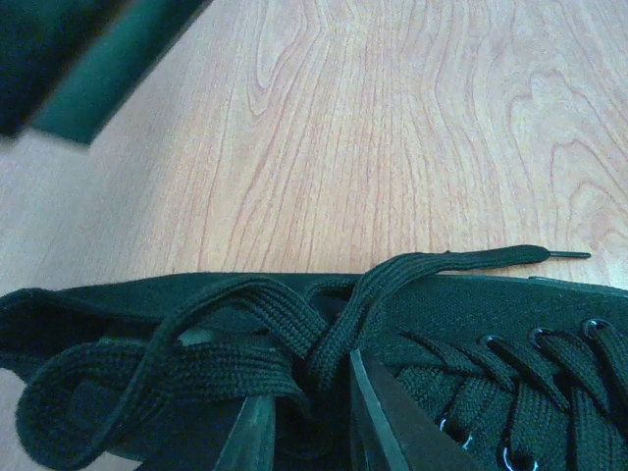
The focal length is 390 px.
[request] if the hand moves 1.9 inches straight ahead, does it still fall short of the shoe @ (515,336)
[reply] No
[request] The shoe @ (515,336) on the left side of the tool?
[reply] No
